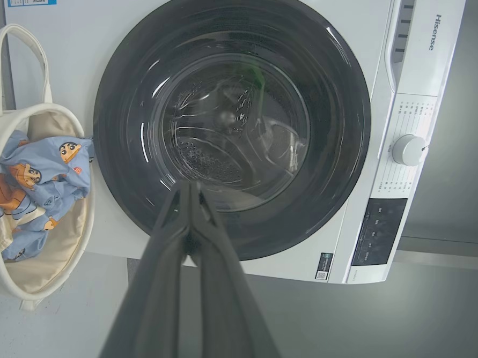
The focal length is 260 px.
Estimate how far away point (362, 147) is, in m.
0.508
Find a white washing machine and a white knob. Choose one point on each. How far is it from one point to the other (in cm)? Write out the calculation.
White washing machine: at (249, 82), depth ≈ 53.0 cm
White knob: at (409, 152), depth ≈ 53.1 cm
Gap in the image plane ≈ 35.9 cm
Depth gap = 53.1 − 53.0 = 0.1 cm
Straight-line distance = √(gap in the image plane² + depth gap²) = √(35.9² + 0.1²) = 35.9 cm
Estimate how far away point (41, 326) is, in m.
0.790
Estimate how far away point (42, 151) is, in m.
0.446
